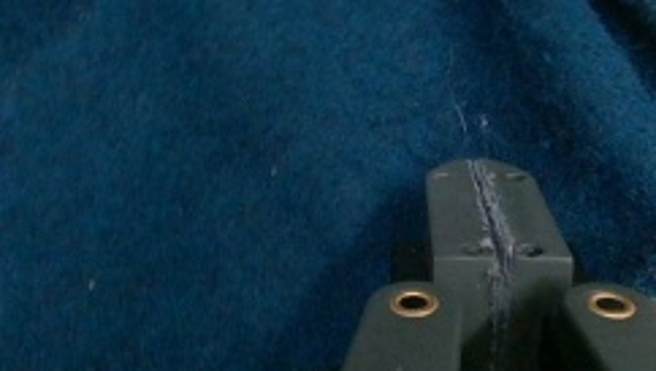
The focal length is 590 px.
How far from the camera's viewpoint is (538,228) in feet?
0.266

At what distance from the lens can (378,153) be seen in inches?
4.79

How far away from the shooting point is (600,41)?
0.118 meters

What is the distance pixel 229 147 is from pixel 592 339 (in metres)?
0.084

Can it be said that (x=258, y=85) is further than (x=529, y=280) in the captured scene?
Yes

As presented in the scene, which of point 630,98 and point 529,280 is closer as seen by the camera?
point 529,280

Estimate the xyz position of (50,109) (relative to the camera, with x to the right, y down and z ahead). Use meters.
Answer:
(-0.057, -0.016, 0.133)

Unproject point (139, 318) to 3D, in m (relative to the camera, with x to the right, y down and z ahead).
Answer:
(-0.035, 0.025, 0.118)

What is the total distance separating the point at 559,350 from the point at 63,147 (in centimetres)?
10.6

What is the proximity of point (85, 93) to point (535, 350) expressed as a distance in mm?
105

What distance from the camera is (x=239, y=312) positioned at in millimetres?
115

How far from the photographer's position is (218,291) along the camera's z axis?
0.384ft

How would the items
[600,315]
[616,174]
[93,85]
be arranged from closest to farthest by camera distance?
1. [600,315]
2. [616,174]
3. [93,85]

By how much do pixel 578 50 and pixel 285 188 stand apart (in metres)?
0.065

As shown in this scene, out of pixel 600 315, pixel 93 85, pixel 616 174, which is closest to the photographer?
pixel 600 315

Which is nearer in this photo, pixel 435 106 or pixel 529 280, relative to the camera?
pixel 529 280

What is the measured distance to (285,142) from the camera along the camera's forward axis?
123 millimetres

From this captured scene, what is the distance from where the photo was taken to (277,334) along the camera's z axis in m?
0.113

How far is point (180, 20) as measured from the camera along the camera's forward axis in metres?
0.133

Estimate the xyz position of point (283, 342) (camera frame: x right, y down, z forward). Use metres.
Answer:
(-0.008, 0.029, 0.112)

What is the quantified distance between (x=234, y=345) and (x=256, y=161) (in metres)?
0.036

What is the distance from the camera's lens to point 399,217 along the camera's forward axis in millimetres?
115
